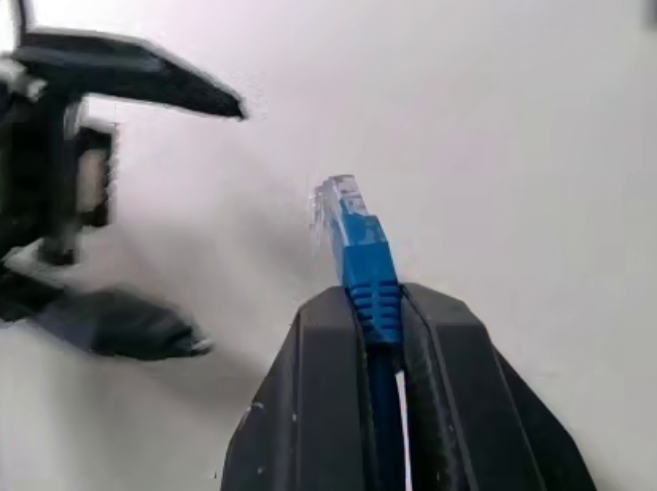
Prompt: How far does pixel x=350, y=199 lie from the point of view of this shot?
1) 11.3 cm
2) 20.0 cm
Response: 1

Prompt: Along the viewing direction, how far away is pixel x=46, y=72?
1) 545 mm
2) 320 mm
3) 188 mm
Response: 3

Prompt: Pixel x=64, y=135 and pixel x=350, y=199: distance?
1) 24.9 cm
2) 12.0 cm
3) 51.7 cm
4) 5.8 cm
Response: 2

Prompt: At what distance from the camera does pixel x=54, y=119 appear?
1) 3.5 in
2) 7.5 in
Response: 2

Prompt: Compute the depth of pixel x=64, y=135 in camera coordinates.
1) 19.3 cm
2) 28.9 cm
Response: 1

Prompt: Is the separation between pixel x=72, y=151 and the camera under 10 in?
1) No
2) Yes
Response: 2

